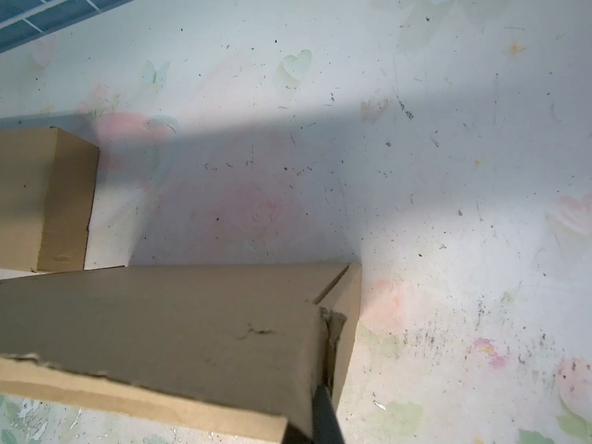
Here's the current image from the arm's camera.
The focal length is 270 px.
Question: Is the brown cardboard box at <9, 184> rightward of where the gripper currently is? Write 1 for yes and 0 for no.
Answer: 0

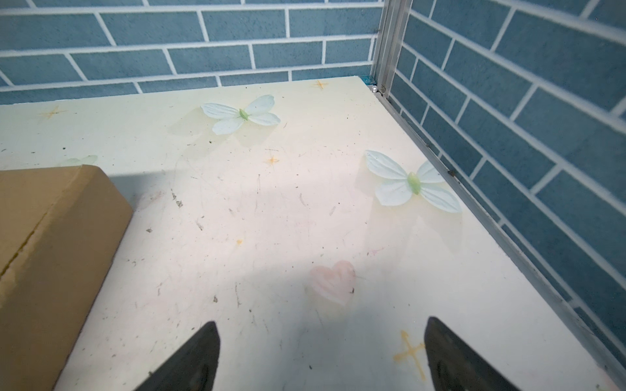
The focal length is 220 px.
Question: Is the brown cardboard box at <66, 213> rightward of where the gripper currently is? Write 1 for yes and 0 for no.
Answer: 0

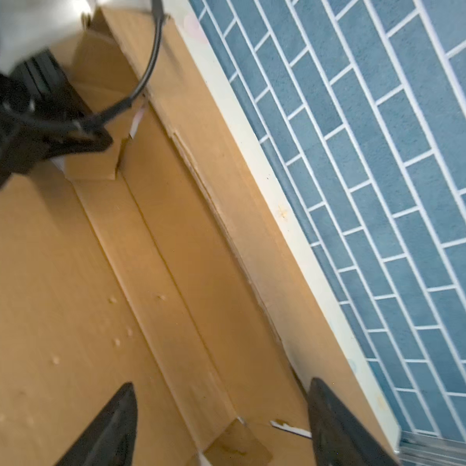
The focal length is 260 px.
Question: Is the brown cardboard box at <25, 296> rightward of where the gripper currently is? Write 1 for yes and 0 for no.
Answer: 0

